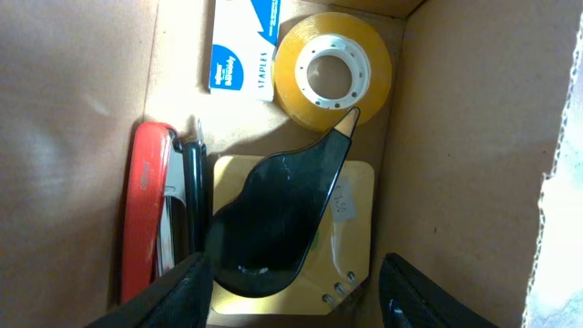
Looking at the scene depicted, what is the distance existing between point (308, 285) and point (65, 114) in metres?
0.13

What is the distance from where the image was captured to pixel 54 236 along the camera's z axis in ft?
0.34

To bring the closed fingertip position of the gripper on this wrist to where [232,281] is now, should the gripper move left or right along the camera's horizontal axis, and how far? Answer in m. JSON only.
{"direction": "left", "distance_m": 0.026}

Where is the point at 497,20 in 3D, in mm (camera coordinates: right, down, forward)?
(60, -42, 86)

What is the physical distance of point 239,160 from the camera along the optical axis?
0.473 ft

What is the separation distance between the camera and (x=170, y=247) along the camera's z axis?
142mm

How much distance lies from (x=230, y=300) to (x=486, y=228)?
0.389ft

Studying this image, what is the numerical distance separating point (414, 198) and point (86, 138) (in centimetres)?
13.1

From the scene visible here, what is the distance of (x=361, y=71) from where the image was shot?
143 mm

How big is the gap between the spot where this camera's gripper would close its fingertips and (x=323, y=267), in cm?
5.8

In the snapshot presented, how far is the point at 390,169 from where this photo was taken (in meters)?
0.15

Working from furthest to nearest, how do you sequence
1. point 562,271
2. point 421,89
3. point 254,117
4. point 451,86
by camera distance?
point 562,271 → point 254,117 → point 421,89 → point 451,86

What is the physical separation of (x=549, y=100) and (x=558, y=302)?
0.18m

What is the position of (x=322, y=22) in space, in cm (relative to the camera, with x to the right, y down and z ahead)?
(1.3, -6.6, 13.7)

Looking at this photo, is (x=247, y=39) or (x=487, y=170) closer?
(x=487, y=170)

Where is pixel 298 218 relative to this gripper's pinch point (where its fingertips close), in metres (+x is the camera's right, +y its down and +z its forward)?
(0.003, -0.010, 0.033)

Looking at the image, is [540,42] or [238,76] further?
[238,76]

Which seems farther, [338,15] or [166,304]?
[338,15]

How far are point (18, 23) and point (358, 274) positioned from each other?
0.16m

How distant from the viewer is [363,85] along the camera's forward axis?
0.471ft

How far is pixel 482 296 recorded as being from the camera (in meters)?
0.08

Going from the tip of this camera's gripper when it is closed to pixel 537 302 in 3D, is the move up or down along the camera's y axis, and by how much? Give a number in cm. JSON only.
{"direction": "down", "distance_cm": 4.9}

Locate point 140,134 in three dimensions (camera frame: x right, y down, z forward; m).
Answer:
(-0.069, -0.014, 0.133)

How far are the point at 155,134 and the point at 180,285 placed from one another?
81mm

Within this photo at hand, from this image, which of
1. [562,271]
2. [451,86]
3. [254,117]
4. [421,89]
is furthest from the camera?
[562,271]

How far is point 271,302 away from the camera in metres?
0.15

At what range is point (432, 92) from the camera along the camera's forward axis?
0.12 meters
